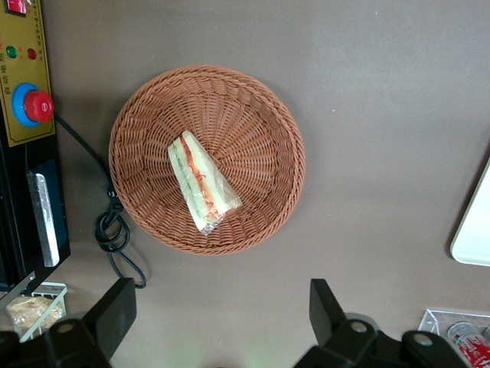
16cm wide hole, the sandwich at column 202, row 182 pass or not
Yes.
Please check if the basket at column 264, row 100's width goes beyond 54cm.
No.
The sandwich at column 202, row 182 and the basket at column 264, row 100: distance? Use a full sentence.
In the real scene, the sandwich at column 202, row 182 and the basket at column 264, row 100 are separated by 14.5cm, point to point.
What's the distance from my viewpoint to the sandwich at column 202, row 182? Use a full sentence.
Along the camera's viewing axis, the sandwich at column 202, row 182 is 41.3cm out.
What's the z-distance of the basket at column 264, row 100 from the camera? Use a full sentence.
The basket at column 264, row 100 has a depth from the camera of 41.7cm.
